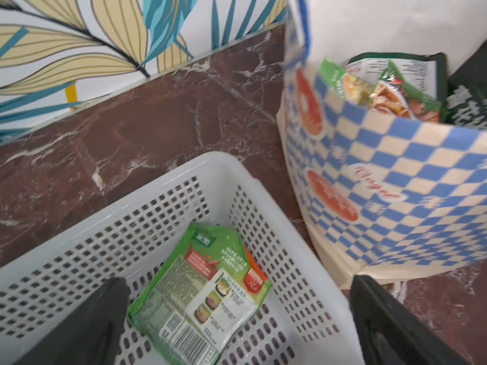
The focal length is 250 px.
**how much further forward from the jaw tips to the bag seen at column 419, row 197
(a) 11.4 cm (b) 5.5 cm (c) 2.7 cm**
b

**how much further forward from the jaw tips to the packet seen at column 207, row 290
(a) 8.1 cm (b) 13.7 cm**
b

**In order to align with the packet seen at column 207, row 290, should the arm translate left or right?
(a) left (b) right**
a

**Which side would I find the bag seen at column 419, row 197 on relative to my fingers, left or right?
(a) left (b) right**
b

